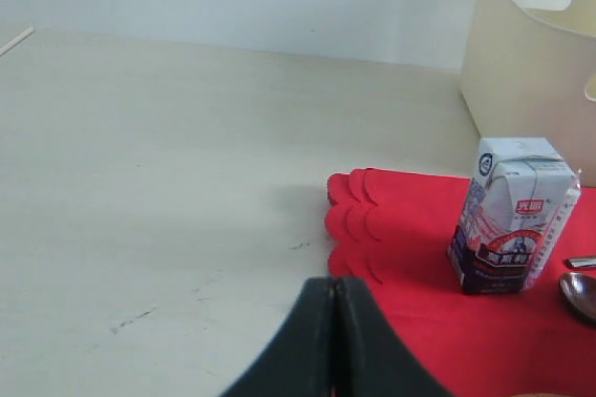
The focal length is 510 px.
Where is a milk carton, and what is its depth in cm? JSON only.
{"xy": [523, 194], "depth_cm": 29.5}
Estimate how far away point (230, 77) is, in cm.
61.0
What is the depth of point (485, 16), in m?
0.529
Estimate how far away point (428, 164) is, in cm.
49.3
